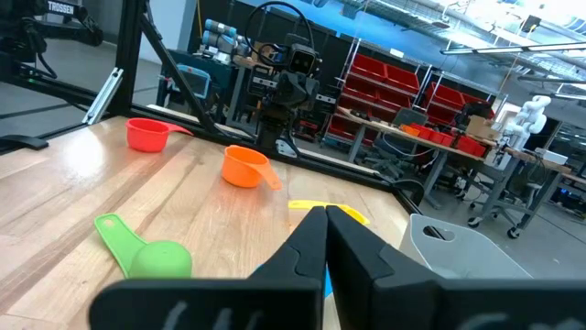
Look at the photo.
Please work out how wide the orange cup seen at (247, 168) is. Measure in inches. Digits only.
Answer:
3.5
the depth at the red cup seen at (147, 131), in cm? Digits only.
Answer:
53.4
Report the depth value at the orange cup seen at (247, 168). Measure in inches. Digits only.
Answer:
20.5
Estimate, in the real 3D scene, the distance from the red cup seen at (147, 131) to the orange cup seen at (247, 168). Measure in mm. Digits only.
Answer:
196
